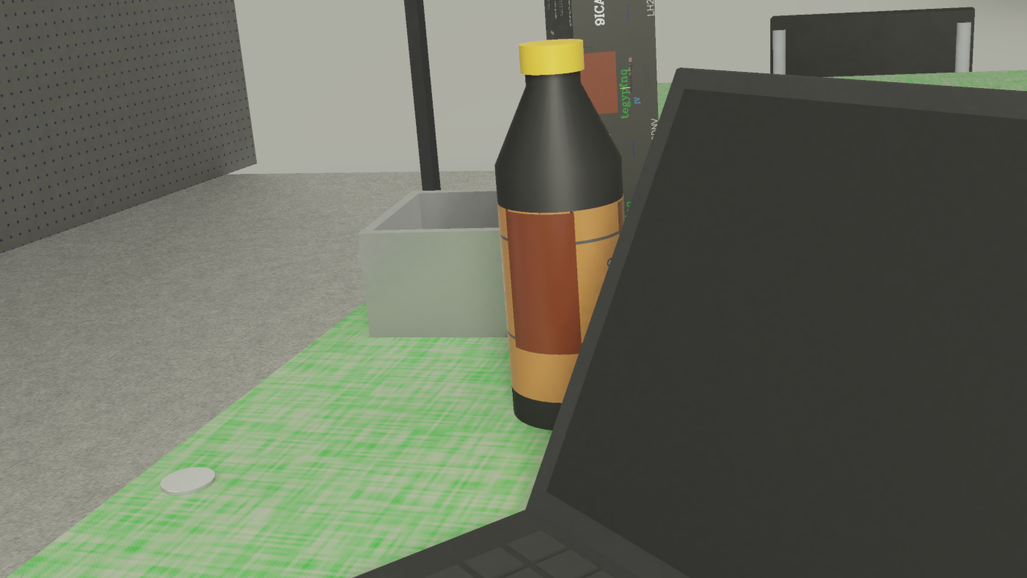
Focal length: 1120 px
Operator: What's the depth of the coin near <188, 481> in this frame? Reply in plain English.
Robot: From where the picture was taken, the coin near <188, 481> is about 520 millimeters away.
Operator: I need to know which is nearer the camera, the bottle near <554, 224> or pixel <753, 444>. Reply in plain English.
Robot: Out of the bottle near <554, 224> and pixel <753, 444>, closest to the camera is pixel <753, 444>.
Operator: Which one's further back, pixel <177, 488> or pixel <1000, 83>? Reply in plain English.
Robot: Comparing pixel <177, 488> with pixel <1000, 83>, the object at greater depth is pixel <1000, 83>.
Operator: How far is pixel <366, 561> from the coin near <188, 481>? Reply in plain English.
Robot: A string stretched from pixel <366, 561> to the coin near <188, 481> would measure 121 millimeters.
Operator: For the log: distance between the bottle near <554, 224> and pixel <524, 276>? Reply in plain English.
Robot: As the crow flies, the bottle near <554, 224> to pixel <524, 276> is 31 millimeters.
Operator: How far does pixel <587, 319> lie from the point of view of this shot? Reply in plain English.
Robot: Pixel <587, 319> lies at roughly 532 millimeters from the camera.
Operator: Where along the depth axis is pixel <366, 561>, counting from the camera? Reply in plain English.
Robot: The distance between the lens and pixel <366, 561> is 444 millimeters.
